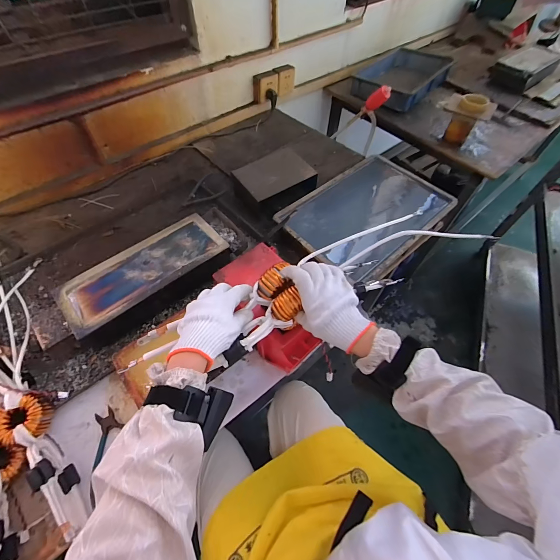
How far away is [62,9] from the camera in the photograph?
66.8cm

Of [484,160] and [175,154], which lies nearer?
[175,154]

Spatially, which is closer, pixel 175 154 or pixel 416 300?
pixel 175 154

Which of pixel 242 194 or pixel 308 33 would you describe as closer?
pixel 242 194

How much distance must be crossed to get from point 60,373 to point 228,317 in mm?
438

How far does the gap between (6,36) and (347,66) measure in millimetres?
1257

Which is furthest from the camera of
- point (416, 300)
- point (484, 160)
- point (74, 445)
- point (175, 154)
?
point (416, 300)

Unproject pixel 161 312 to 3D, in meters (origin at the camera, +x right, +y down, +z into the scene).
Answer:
(-0.265, 0.073, 0.644)

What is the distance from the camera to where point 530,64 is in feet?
4.134

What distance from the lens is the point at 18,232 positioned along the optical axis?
2.586 feet

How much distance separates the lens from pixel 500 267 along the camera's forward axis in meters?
1.644

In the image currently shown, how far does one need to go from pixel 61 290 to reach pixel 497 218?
104.75 inches

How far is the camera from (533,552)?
9.08 inches

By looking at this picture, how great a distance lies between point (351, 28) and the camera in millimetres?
1230

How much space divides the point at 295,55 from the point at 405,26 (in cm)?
75.3

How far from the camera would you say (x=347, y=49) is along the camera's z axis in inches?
50.89

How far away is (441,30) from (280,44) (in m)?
1.245

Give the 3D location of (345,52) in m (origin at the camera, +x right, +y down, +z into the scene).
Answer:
(0.296, -1.025, 1.298)

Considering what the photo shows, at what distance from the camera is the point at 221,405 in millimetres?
355

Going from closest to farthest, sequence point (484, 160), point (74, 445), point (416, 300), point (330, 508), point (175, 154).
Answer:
point (330, 508) < point (74, 445) < point (175, 154) < point (484, 160) < point (416, 300)

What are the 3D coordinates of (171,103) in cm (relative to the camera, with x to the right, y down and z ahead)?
(-35.5, -57.9, 94.4)

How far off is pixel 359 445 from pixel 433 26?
2.105 m

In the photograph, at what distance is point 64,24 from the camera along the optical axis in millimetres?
680
